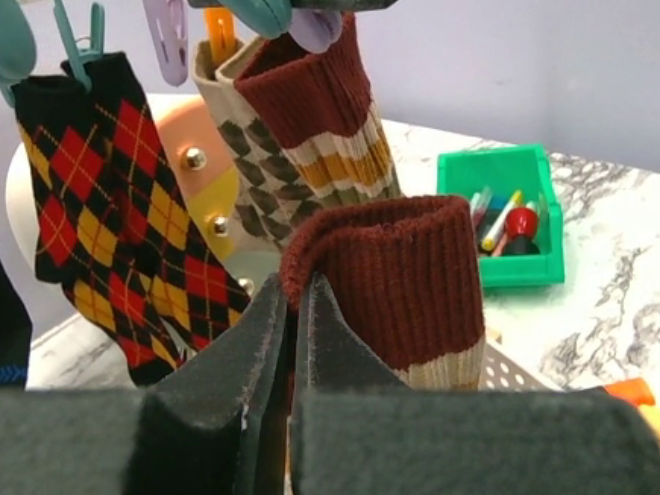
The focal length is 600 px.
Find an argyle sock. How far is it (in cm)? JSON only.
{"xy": [313, 97], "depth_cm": 22.7}
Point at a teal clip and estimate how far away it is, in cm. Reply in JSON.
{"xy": [263, 6], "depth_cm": 15.8}
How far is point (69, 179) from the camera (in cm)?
42.4
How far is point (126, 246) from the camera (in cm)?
45.6
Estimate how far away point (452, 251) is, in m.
0.149
